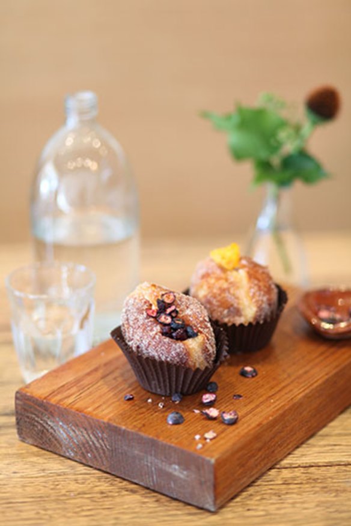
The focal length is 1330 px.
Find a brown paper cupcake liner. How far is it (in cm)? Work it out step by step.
Pixel: (172, 372)
Edges: (131, 366), (216, 368)
Apparent size = √((216 − 131)² + (368 − 366)²) = 85 px
Actual size ≈ 6.4 cm
Distance = focal length × actual size / apparent size = 1330 × 6.4 / 85 = 100.1 cm
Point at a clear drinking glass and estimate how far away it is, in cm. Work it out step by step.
Pixel: (50, 314)
Edges: (39, 376), (59, 263)
Apparent size = √((59 − 39)² + (376 − 263)²) = 115 px
Actual size ≈ 9.7 cm
Distance = focal length × actual size / apparent size = 1330 × 9.7 / 115 = 112.2 cm
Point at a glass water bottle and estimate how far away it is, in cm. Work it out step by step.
Pixel: (88, 208)
Edges: (68, 96), (108, 336)
Apparent size = √((108 − 68)² + (336 − 96)²) = 243 px
Actual size ≈ 22.9 cm
Distance = focal length × actual size / apparent size = 1330 × 22.9 / 243 = 125.3 cm
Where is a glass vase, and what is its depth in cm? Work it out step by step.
Pixel: (279, 239)
Edges: (268, 184), (287, 283)
Apparent size = √((287 − 268)² + (283 − 184)²) = 101 px
Actual size ≈ 10.0 cm
Distance = focal length × actual size / apparent size = 1330 × 10.0 / 101 = 131.7 cm
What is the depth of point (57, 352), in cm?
112.6
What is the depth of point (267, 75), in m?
1.748
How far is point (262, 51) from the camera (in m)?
1.734
